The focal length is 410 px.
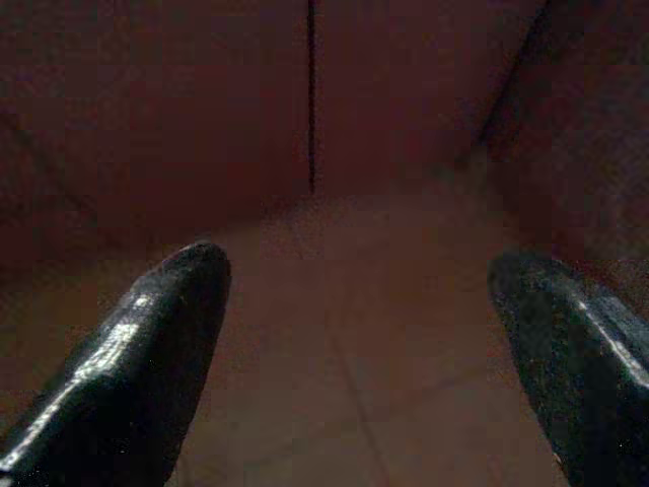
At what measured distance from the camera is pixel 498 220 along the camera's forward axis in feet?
2.783

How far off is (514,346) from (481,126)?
2.749 ft

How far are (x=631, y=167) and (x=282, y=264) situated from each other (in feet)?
1.950

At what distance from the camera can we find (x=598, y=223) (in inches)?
23.06

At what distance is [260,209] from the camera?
2.837ft

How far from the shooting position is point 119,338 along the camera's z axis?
6.1 centimetres

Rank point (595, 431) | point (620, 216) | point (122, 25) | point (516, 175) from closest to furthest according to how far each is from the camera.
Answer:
point (595, 431) < point (122, 25) < point (620, 216) < point (516, 175)

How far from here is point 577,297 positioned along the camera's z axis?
72 mm

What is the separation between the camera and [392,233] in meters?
0.882

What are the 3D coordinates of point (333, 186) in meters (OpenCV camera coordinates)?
(0.016, -0.115, 0.888)

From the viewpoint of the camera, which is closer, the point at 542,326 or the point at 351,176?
the point at 542,326

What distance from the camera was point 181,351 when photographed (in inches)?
2.83

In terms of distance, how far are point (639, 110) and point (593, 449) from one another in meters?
0.559

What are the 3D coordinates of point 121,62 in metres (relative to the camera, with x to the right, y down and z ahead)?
(-0.239, -0.206, 0.474)

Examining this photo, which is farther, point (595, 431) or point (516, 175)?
point (516, 175)

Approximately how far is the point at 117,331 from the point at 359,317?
747mm

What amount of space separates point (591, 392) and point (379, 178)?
2.890 ft

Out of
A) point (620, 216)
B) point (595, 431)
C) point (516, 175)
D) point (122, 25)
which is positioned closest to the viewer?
point (595, 431)

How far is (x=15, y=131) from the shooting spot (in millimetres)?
499

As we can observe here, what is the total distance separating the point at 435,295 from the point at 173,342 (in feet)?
2.597

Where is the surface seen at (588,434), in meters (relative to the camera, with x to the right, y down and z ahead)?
(0.043, 0.032, 0.067)

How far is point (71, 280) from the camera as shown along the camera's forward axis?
837mm
